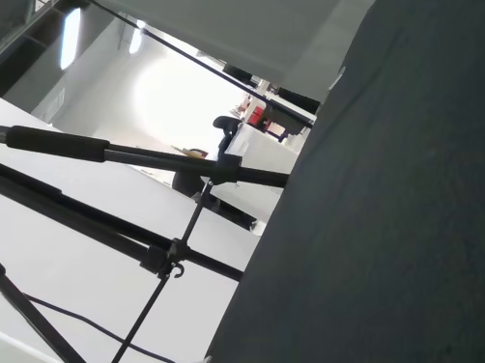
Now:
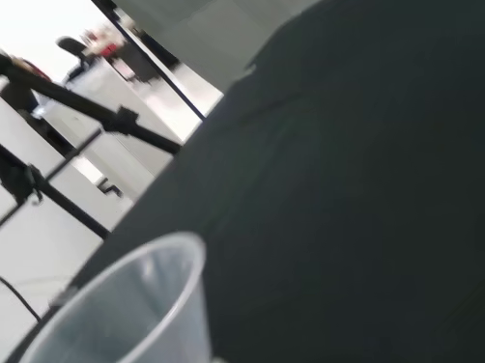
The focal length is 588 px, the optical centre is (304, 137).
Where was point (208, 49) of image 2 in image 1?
[325, 78]
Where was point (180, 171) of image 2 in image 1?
[287, 202]
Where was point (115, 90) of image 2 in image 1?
[261, 148]
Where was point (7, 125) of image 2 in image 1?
[180, 210]
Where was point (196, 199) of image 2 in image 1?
[297, 226]
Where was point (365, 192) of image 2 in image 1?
[444, 150]
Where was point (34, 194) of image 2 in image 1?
[175, 267]
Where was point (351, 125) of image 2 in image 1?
[425, 79]
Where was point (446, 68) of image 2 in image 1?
out of view
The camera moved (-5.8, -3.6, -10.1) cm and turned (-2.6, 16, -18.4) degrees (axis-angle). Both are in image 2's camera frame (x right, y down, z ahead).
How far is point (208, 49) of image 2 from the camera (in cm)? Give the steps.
Same point in image 1: (325, 78)
Lens distortion: small
With the camera's turn undone = (325, 78) rotated by (2.6, -16, 18.4) degrees = (183, 33)
Shift in x = 183 - 208 = -25 px
Pixels from centre = 183 - 304 = -121 px
Depth = (focal length · move right - pixels from centre · move ahead) / shift = (588 · (-5.8) - (-121) · (-10.1)) / (-25) = (-3410.4 - 1222.1) / (-25) = -4632.5 / (-25) = 185.3 cm
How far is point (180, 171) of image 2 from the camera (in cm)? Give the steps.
Same point in image 1: (287, 202)
Lens distortion: small
With the camera's turn undone = (287, 202) rotated by (2.6, -16, 18.4) degrees = (103, 142)
Shift in x = 103 - 180 = -77 px
Pixels from centre = 103 - 304 = -201 px
Depth = (focal length · move right - pixels from centre · move ahead) / shift = (588 · (-5.8) - (-201) · (-10.1)) / (-77) = (-3410.4 - 2030.1) / (-77) = -5440.5 / (-77) = 70.7 cm
